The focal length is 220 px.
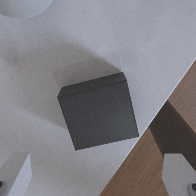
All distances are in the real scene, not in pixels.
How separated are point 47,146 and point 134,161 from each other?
1158 millimetres

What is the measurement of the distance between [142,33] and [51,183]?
176 mm

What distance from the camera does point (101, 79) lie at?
0.19 m

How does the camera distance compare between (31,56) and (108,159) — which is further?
(108,159)

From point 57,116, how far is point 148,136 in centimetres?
110.2

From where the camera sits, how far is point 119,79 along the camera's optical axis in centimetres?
17.4

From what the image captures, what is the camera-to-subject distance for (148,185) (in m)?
1.36

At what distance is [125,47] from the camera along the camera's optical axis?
0.19 m

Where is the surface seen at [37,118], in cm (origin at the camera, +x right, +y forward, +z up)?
(-5.7, 21.0, -1.9)

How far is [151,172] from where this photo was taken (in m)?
1.33

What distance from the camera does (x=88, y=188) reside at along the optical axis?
0.24m

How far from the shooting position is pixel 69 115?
0.18 meters

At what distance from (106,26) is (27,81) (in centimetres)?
8.3

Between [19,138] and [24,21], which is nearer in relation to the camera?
[24,21]

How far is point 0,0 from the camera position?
0.13 m

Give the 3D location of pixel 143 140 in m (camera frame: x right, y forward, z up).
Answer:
(0.258, 1.256, -0.241)

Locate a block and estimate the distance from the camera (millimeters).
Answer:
[98, 111], 177 millimeters
